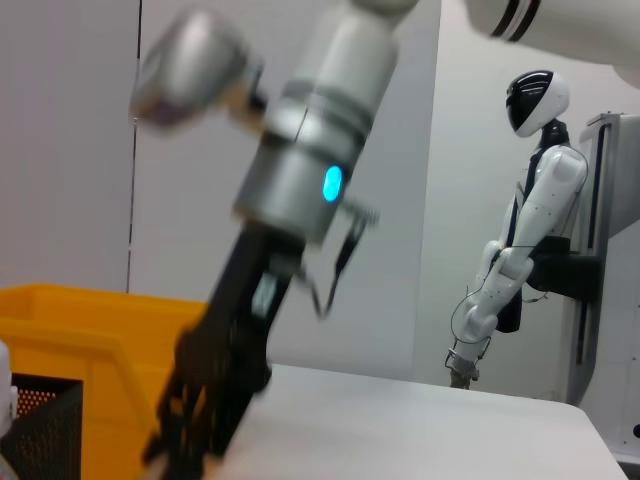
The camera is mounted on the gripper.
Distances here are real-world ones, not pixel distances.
* **distance the point at <514, 253> to the point at <157, 33>:** 134.6 centimeters.
* **the point at <115, 350> depth (from camera):** 40.2 centimeters.
* **lens-to-point at <508, 153> distance:** 254.7 centimeters.
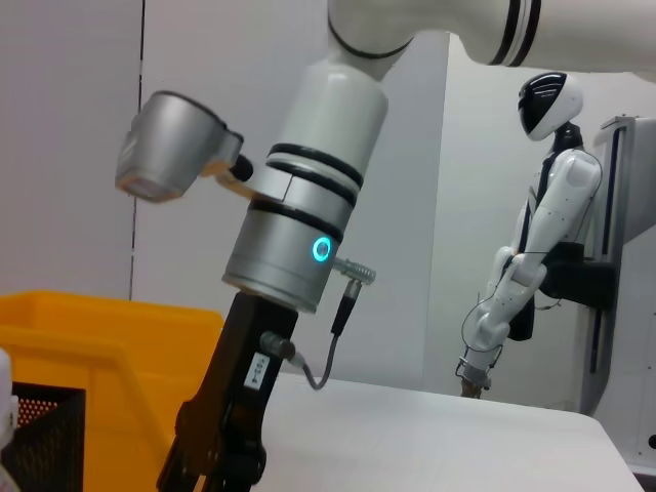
* **distance the point at <465, 203> to the point at <640, 281>:** 84.8 centimeters.
* **the point at <295, 410> depth (from camera):** 66.4 centimeters.
* **lens-to-point at <465, 203> distance:** 260.2 centimeters.
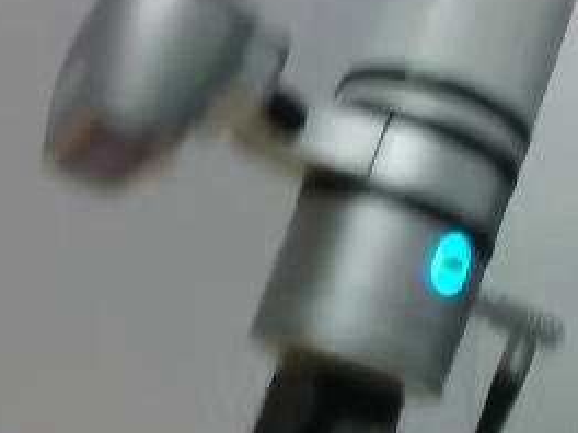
* **distance the point at <259, 219> to the point at <206, 377>:** 10.3 centimeters.
* **the point at <3, 265> depth (from camera):** 84.2 centimeters.
* **lens-to-point at <259, 219> distance:** 81.8 centimeters.
